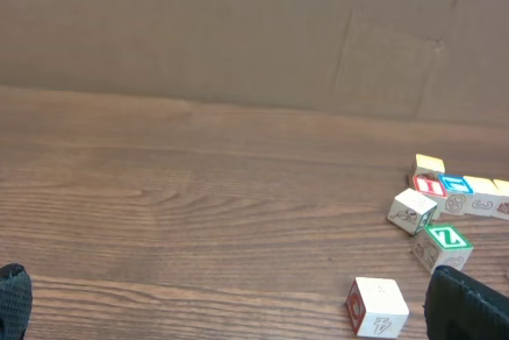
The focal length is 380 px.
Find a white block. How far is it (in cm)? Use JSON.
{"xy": [375, 303], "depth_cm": 26.0}
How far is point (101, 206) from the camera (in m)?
0.37
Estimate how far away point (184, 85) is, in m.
0.60
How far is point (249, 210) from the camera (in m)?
0.38
